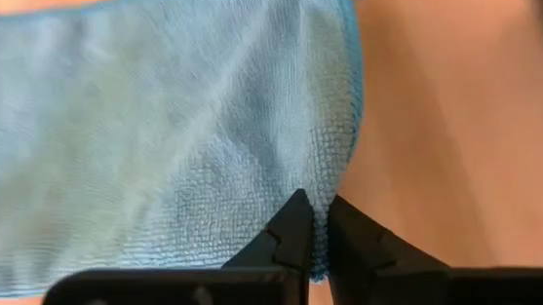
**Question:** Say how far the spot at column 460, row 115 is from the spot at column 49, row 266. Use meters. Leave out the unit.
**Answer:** 0.197

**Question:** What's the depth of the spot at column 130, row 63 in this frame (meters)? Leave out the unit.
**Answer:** 0.160

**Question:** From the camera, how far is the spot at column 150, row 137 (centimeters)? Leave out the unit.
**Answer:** 15.1

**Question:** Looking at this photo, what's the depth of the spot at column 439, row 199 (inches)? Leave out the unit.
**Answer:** 5.2

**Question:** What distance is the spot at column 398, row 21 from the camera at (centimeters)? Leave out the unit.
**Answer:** 15.2

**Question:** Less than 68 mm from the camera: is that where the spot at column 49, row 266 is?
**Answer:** No

